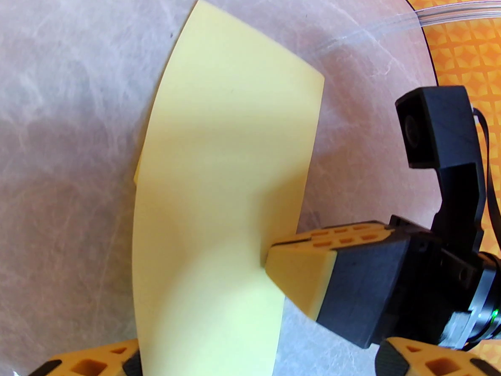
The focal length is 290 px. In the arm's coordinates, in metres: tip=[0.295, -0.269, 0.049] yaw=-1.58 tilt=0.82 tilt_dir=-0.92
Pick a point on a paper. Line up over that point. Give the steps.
Paper: at (228, 145)
Where the gripper would land: (186, 313)
Gap right in the image ≈ 0.021 m
Gap up in the image ≈ 0.077 m
Image right, in the arm's axes = (cos(yaw), sin(yaw)) = (cos(-1.58), sin(-1.58)) = (-0.009, -1.000)
Image up, in the arm's axes = (-sin(yaw), cos(yaw)) = (1.000, -0.009)
Move = gap right · image right + gap up · image up = 0.021 · (-0.009, -1.000) + 0.077 · (1.000, -0.009) = (0.077, -0.022) m
New position = tip + move = (0.295, -0.269) + (0.077, -0.022) = (0.372, -0.291) m
Distance to move = √(0.077² + (-0.022)²) = 0.080 m
Already lined up (within 0.02 m)? 0.080 ≥ 0.02, so no
